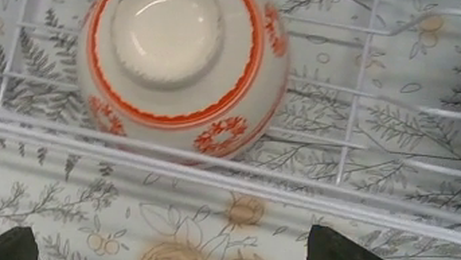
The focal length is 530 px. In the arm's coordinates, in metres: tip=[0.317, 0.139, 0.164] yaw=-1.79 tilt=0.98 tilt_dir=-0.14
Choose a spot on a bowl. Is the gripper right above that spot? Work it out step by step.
Bowl: at (182, 51)
Spot straight below the gripper: (205, 233)
Gap right in the image ≈ -0.005 m
Gap up in the image ≈ 0.076 m
Image right, in the arm's axes = (cos(yaw), sin(yaw)) = (cos(-1.79), sin(-1.79)) = (-0.217, -0.976)
Image up, in the arm's axes = (-sin(yaw), cos(yaw)) = (0.976, -0.217)
Move = gap right × image right + gap up × image up = -0.005 × (-0.217, -0.976) + 0.076 × (0.976, -0.217) = (0.075, -0.012) m
Goal = tip + move = (0.317, 0.139) + (0.075, -0.012) = (0.392, 0.127) m
Distance to move = √(0.075² + (-0.012)²) = 0.076 m
Lined up (within 0.02 m)? 0.076 ≥ 0.02, so no
